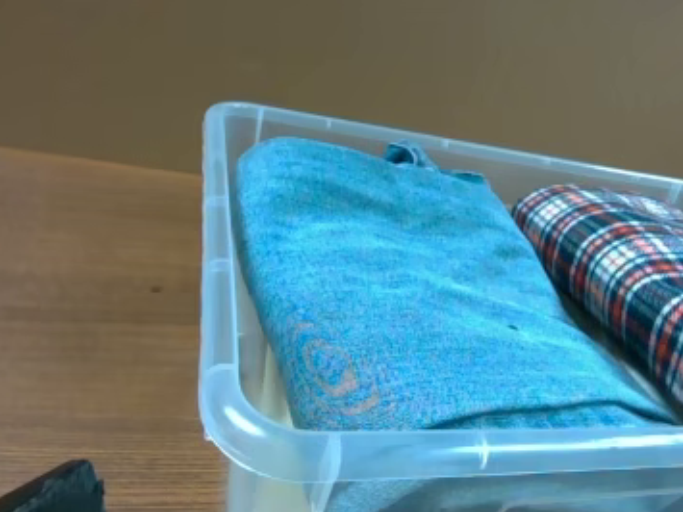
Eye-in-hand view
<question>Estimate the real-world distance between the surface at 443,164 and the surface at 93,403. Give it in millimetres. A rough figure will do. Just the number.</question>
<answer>253</answer>
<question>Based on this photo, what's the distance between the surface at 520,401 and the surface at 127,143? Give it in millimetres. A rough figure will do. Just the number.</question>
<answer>481</answer>
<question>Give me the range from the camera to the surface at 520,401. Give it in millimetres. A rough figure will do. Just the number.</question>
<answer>210</answer>
